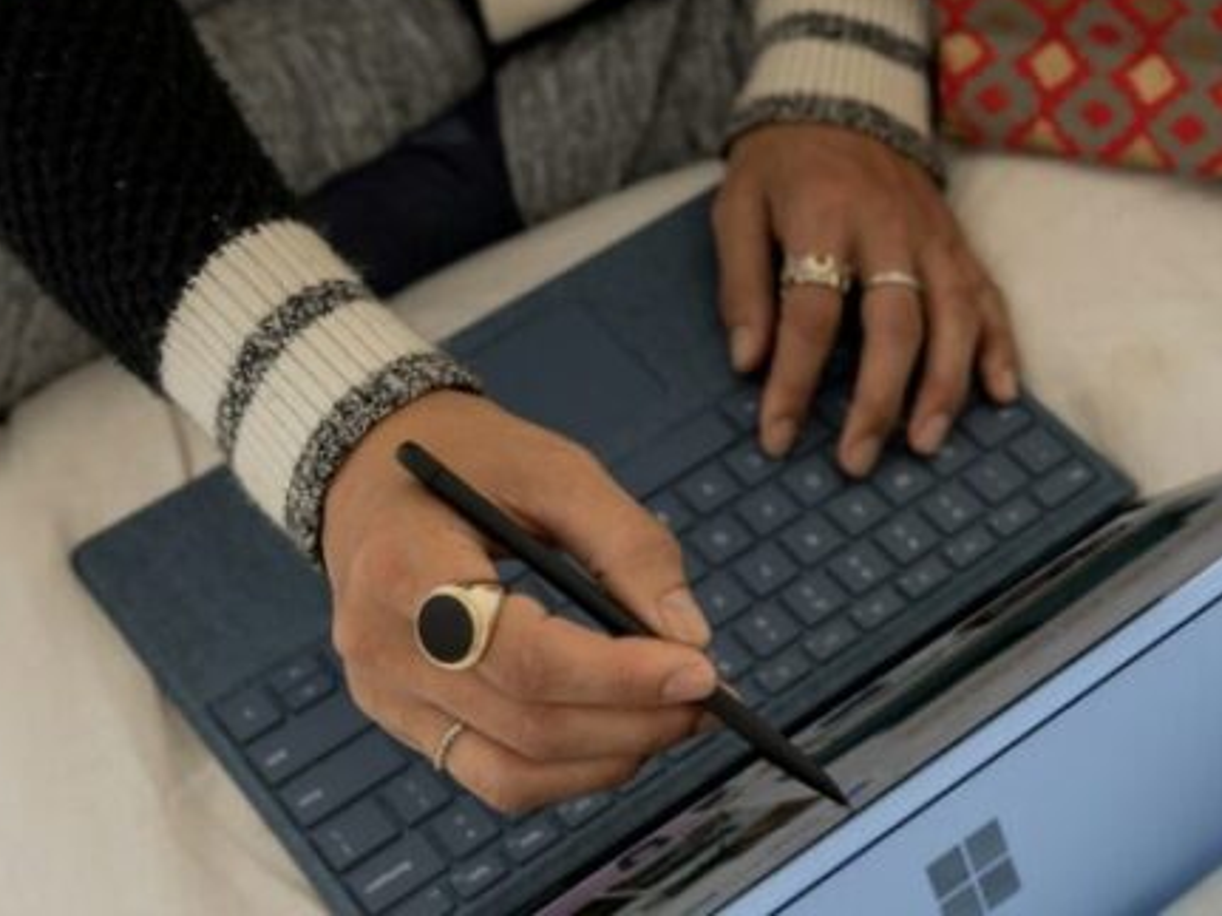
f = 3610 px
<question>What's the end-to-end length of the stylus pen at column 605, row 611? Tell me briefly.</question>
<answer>Estimated 135 mm.</answer>
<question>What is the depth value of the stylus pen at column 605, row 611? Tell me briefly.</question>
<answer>850 mm or so.</answer>
